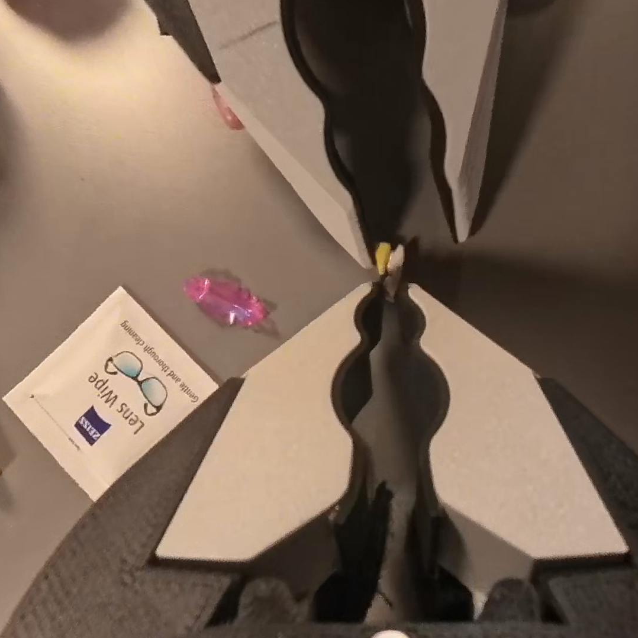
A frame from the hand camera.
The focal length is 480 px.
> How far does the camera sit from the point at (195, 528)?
0.070 m
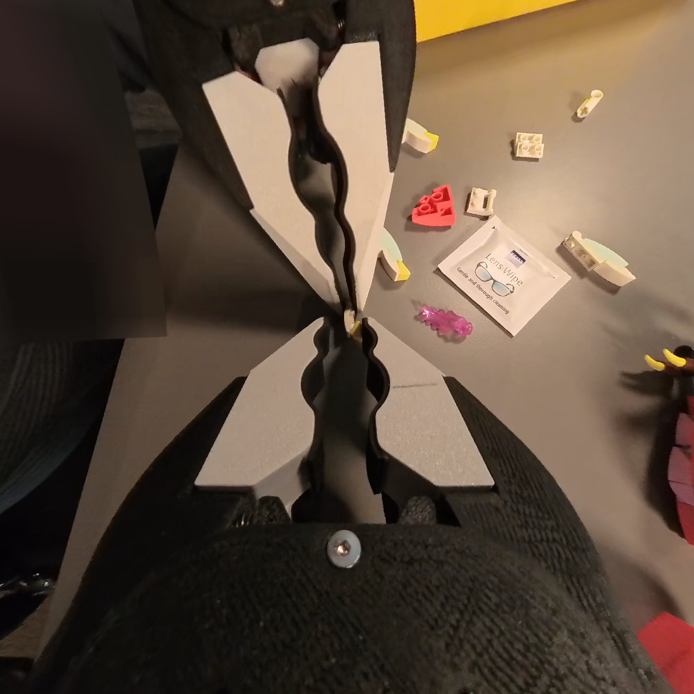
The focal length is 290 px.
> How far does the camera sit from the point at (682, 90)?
0.201 m
